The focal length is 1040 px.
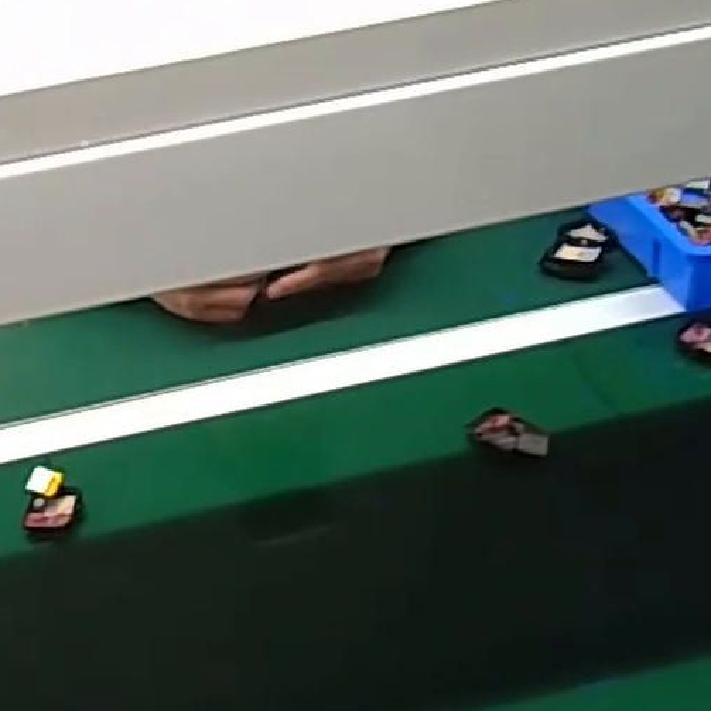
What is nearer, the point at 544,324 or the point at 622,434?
the point at 622,434

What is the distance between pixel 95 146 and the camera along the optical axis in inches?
9.61

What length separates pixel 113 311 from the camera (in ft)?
2.850

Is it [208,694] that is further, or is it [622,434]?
[208,694]

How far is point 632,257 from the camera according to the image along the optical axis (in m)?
0.909

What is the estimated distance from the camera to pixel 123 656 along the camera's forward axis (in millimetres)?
892

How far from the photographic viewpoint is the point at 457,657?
2.739 ft

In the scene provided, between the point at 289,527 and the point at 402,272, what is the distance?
23.9 cm

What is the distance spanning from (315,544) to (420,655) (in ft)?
0.411

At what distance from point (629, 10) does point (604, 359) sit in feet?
1.908

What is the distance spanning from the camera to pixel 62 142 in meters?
0.241

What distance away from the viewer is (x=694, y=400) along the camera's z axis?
78.2 centimetres

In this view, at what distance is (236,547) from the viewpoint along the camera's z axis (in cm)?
88.9

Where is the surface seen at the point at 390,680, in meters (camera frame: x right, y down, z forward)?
(0.030, 0.273, 0.861)

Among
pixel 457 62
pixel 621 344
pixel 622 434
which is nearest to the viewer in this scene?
pixel 457 62

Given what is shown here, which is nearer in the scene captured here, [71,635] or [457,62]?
[457,62]

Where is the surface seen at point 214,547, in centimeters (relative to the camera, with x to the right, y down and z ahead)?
(-12.3, 16.7, 89.1)

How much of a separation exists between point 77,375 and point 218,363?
4.62 inches

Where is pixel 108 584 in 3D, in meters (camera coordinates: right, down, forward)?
(-0.217, 0.201, 0.891)

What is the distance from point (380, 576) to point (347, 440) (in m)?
0.118

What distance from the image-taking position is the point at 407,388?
2.734 feet

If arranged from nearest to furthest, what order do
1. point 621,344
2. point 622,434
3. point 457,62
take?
1. point 457,62
2. point 622,434
3. point 621,344

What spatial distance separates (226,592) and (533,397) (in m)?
0.312
